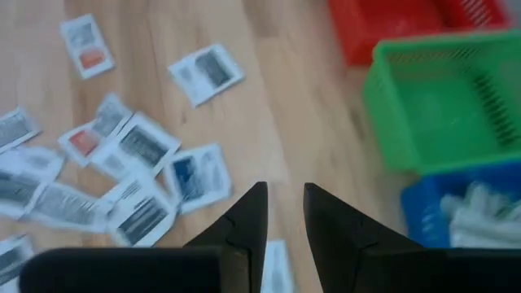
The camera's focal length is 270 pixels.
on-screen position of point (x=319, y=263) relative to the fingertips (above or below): Below
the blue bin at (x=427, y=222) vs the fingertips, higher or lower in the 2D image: Lower
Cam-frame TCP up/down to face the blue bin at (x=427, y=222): Down
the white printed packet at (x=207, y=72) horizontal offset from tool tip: 6.3 centimeters to the left
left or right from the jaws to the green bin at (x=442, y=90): Right
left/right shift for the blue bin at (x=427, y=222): 11.8 centimeters to the right
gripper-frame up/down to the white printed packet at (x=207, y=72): 3.3 centimeters up
